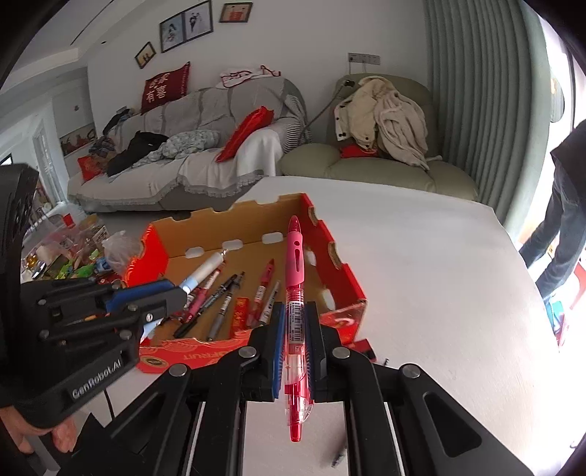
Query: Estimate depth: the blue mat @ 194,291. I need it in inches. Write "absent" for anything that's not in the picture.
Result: absent
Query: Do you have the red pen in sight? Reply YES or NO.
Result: YES
